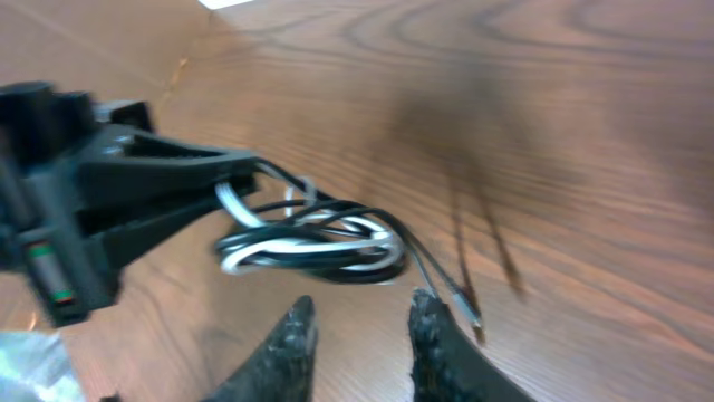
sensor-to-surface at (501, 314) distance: 28 cm
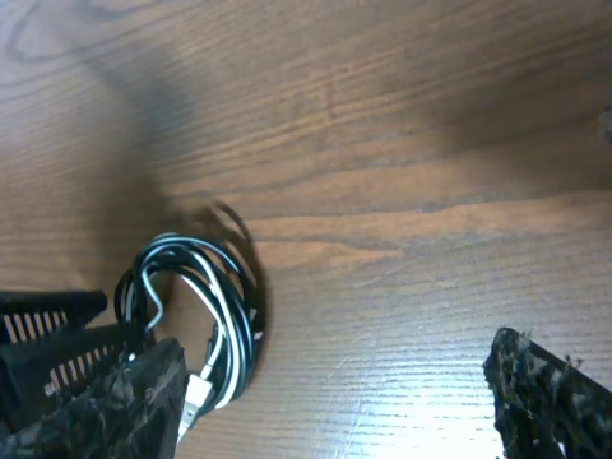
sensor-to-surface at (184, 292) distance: 29 cm
